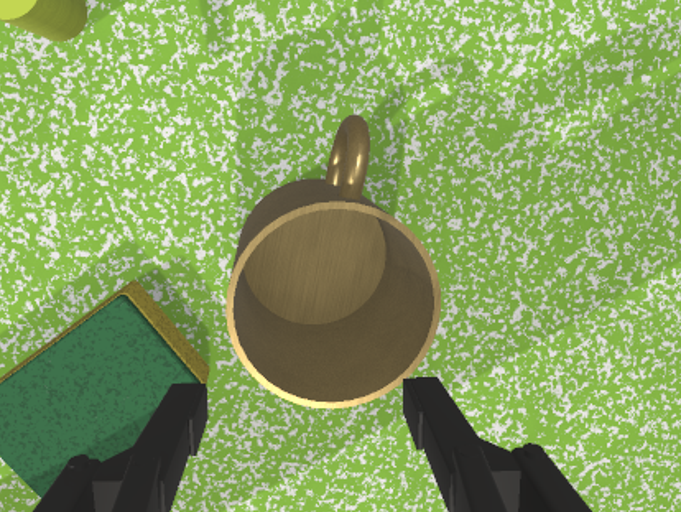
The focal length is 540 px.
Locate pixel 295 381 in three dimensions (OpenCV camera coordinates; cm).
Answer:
(-2.1, 5.7, 25.0)

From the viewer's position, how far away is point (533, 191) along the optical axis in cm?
33.2

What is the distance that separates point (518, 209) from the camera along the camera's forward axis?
33.4 centimetres

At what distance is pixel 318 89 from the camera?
0.985 ft

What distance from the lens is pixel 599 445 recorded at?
1.252ft

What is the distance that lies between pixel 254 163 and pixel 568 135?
187mm

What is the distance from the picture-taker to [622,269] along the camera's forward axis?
1.157ft

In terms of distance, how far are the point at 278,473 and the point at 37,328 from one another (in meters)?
0.17

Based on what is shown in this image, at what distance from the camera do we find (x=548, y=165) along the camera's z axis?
33.0cm

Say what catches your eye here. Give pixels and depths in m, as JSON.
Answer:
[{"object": "mug", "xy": [331, 287], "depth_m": 0.325}, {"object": "sponge", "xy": [86, 389], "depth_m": 0.289}]

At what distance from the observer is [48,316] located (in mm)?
309

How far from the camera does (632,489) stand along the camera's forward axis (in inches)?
15.50

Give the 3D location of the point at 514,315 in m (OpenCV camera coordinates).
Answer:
(0.109, 0.037, 0.350)
